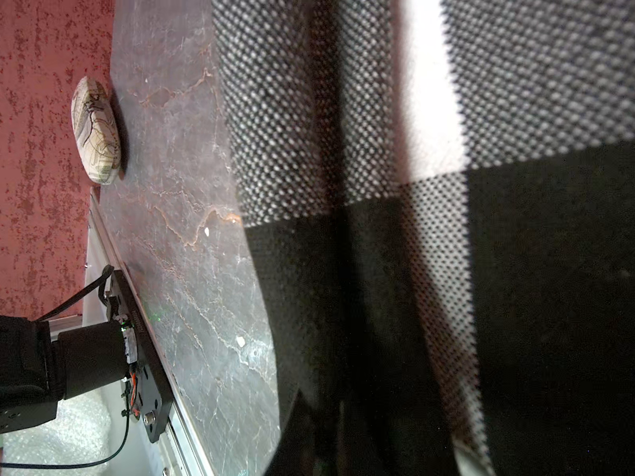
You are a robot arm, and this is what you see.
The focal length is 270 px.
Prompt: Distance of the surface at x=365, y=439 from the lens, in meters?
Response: It's roughly 0.065m from the lens.

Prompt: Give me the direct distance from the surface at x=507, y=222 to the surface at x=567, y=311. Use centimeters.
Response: I get 2.3cm.

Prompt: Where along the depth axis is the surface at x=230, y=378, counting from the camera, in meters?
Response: Close to 0.189m.

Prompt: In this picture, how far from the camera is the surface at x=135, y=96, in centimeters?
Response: About 31.8cm.

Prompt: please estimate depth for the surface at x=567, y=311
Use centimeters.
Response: It's roughly 6.2cm from the lens.

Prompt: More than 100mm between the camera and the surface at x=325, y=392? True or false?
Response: False

